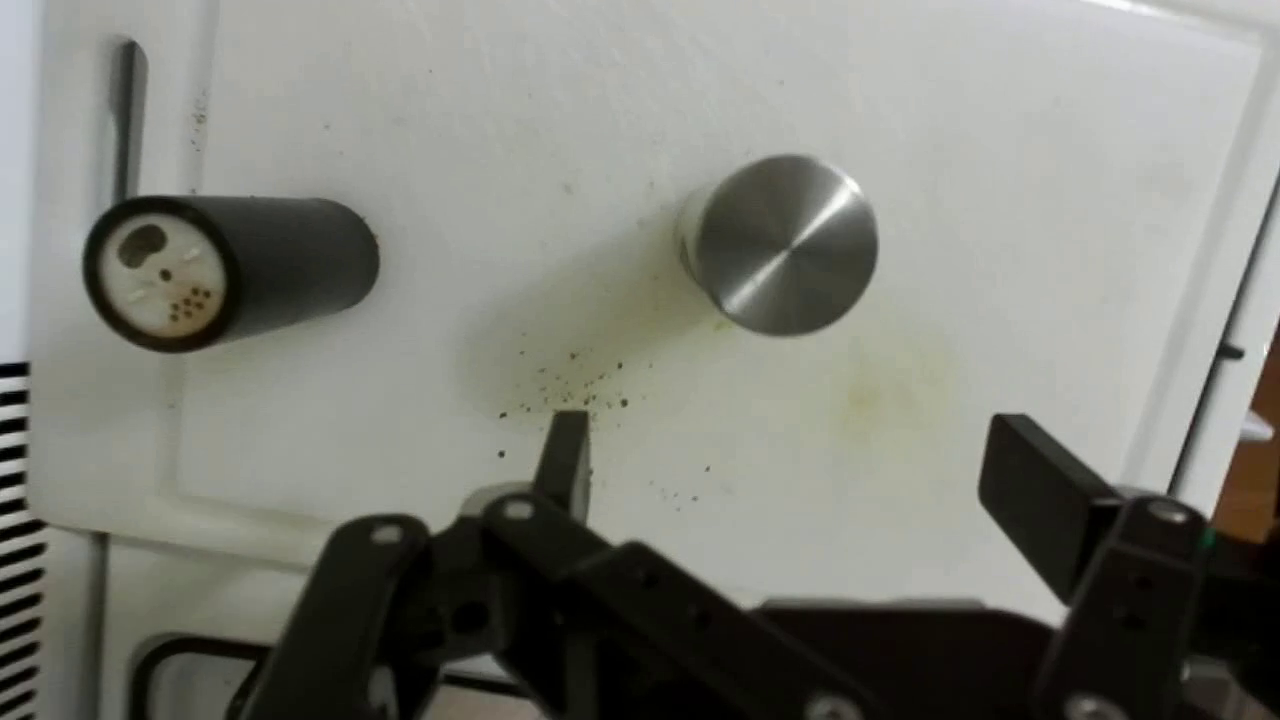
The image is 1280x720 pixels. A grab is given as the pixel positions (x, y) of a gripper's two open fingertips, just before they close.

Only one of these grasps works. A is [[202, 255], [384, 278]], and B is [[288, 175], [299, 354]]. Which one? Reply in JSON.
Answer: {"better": "B", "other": "finger_hits_object"}

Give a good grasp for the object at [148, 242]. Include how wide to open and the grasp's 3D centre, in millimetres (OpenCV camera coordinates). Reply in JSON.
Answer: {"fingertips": [[204, 159], [259, 369]], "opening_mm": 58, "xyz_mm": [-114, -26, 202]}

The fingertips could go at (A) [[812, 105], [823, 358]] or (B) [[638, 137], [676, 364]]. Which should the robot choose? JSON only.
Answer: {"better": "A", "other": "slips"}

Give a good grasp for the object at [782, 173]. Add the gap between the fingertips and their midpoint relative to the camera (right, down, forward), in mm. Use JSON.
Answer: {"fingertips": [[740, 356], [790, 121]], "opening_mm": 65, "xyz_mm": [33, -33, 202]}

